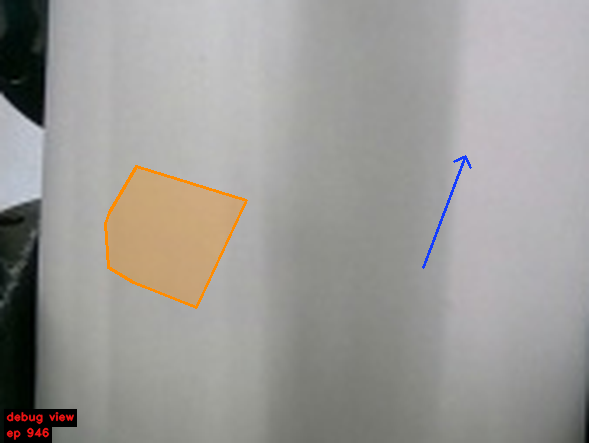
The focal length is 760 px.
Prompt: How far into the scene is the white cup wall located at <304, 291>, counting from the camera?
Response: Its depth is about 6.5 cm.

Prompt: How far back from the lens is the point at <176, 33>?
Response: It's roughly 6.7 cm from the lens.

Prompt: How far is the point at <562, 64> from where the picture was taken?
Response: Approximately 7.4 cm.

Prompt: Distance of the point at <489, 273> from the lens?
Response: It's about 7.0 cm away.

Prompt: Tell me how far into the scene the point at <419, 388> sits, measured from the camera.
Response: Estimated at 6.7 cm.

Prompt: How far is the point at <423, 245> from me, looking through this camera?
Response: Around 6.7 cm.

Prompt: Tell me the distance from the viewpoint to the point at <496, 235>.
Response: It's roughly 7.0 cm from the lens.

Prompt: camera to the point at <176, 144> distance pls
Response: The point at <176, 144> sits about 6.7 cm away.

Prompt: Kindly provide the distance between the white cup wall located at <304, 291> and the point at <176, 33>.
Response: Around 2.5 cm.

